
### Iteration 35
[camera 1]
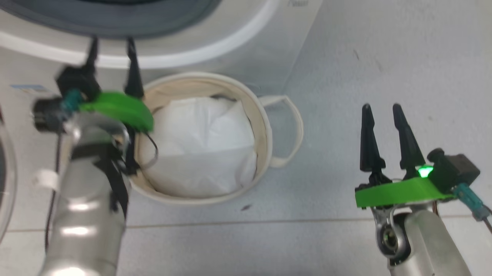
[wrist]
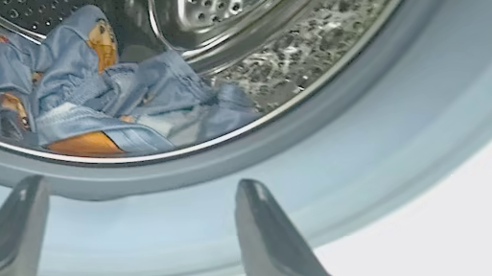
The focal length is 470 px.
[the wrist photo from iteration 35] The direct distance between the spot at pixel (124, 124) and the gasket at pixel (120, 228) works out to 0.086 m.

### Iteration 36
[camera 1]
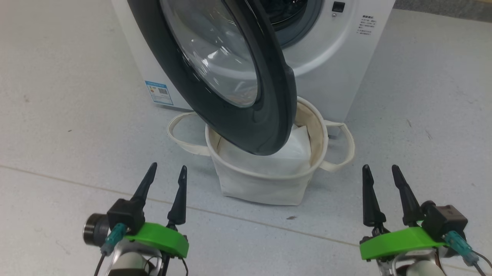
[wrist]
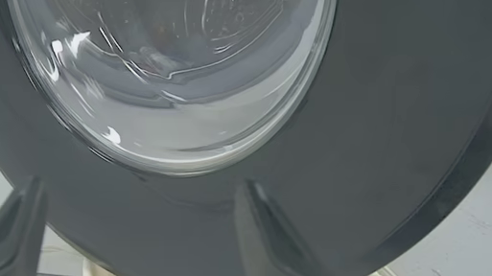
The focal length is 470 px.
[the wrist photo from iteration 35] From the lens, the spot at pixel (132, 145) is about 0.284 m away.
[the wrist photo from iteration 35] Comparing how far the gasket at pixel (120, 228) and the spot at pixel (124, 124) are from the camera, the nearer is the gasket at pixel (120, 228).

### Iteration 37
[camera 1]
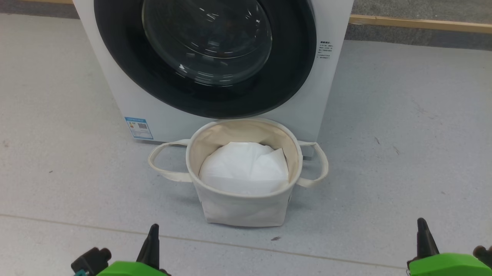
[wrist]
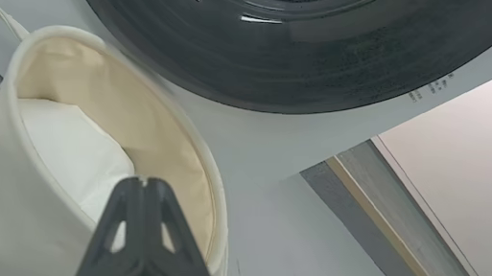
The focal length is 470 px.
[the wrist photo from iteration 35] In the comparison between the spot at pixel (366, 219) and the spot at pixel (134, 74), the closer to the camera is the spot at pixel (366, 219).
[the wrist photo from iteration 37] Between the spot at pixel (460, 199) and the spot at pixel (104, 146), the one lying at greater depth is the spot at pixel (460, 199).
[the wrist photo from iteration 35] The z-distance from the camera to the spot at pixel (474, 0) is 0.184 m.
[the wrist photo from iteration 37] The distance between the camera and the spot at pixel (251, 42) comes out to 0.512 m.
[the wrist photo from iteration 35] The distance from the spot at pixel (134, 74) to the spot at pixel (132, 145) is 0.101 m.
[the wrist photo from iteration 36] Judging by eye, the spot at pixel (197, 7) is 0.490 m from the camera.
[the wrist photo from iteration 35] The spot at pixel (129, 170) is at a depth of 0.255 m.
